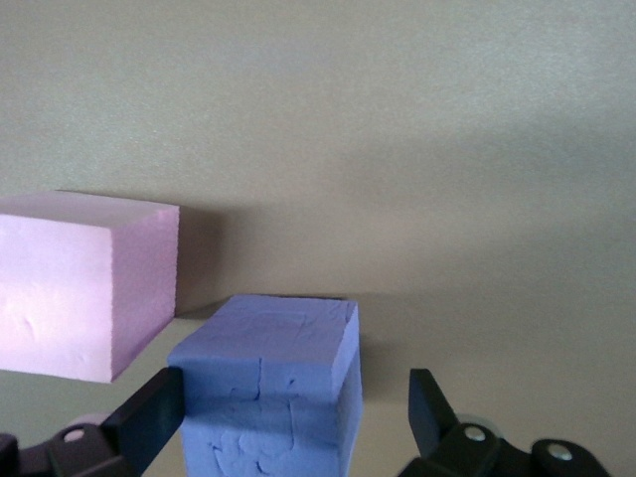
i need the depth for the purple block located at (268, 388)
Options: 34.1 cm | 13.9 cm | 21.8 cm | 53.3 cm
13.9 cm
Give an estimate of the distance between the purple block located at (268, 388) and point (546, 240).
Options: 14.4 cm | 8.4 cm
14.4 cm
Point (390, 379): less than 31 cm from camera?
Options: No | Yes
Yes
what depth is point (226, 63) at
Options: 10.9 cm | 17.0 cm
17.0 cm
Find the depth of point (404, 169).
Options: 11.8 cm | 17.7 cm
17.7 cm
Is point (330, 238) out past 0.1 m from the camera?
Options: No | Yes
Yes
